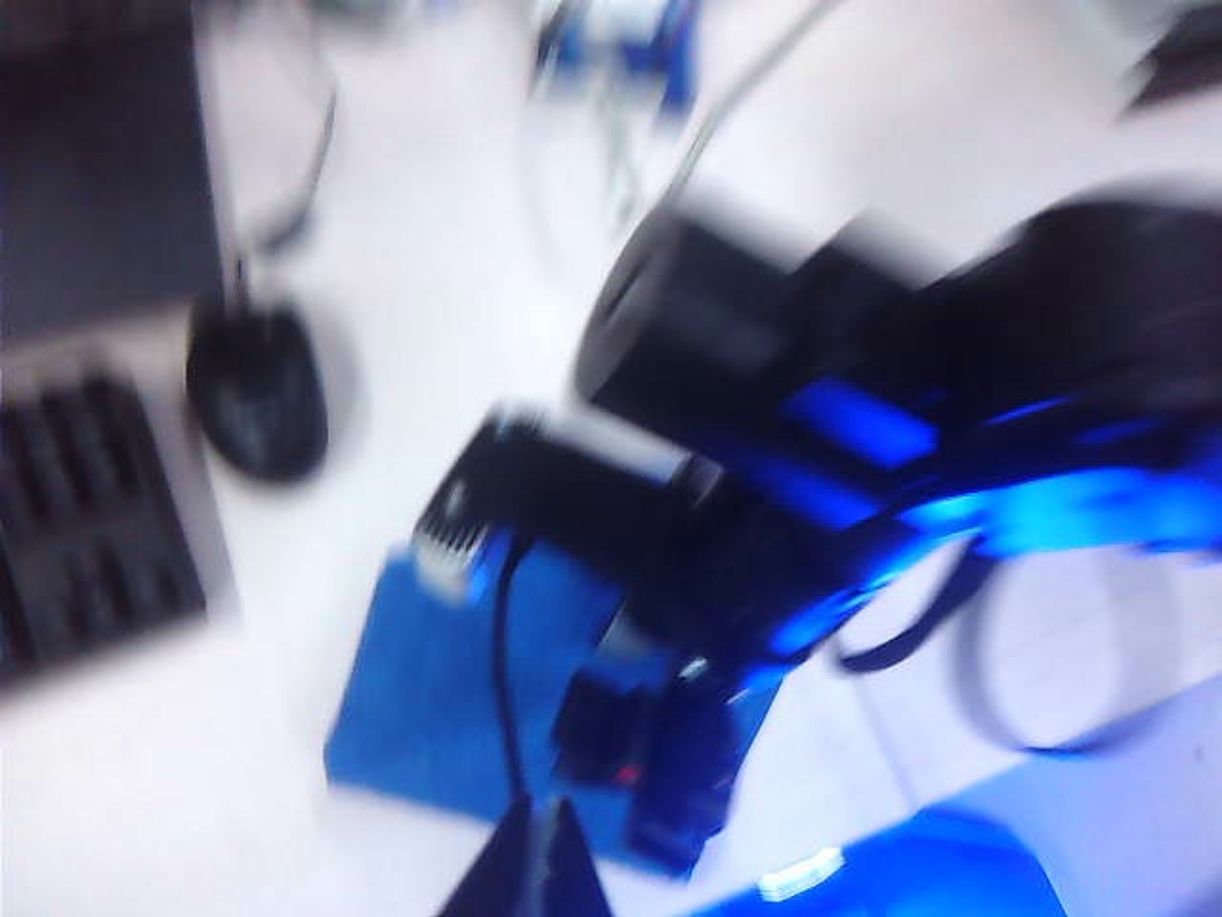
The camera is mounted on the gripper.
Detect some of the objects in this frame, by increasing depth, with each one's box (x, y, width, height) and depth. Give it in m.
1. blue cloth: [325, 546, 450, 323]; 0.390 m
2. black keyboard: [0, 376, 204, 308]; 0.394 m
3. blue plastic object: [697, 808, 368, 109]; 0.404 m
4. black computer mouse: [185, 308, 143, 175]; 0.423 m
5. blue plastic object: [540, 0, 159, 113]; 0.522 m

